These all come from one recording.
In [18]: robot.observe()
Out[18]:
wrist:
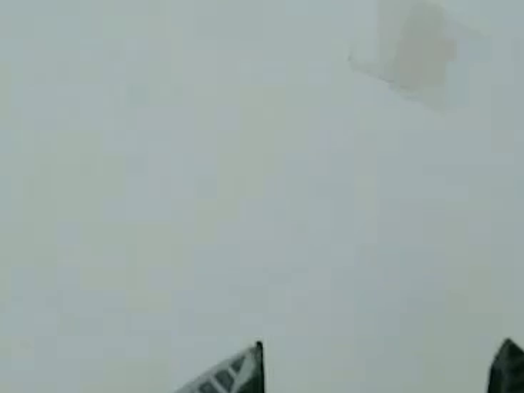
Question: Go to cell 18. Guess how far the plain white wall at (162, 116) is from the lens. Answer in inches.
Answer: Somewhere near 15.9 in.

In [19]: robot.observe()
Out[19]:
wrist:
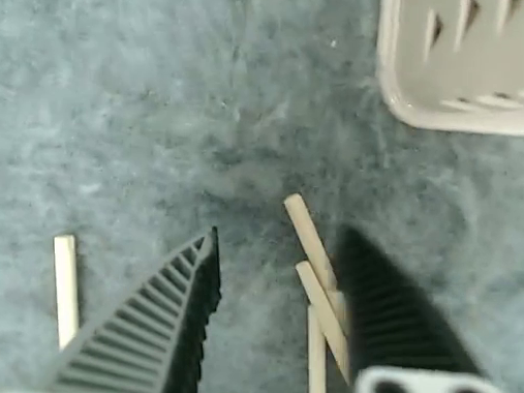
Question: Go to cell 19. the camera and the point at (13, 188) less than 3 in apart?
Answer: no

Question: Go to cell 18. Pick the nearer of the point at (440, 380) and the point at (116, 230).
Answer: The closer one is the point at (116, 230).

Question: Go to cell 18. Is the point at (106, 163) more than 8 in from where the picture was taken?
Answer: yes

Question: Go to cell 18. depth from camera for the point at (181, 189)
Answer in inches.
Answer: Maybe 16.5 in.

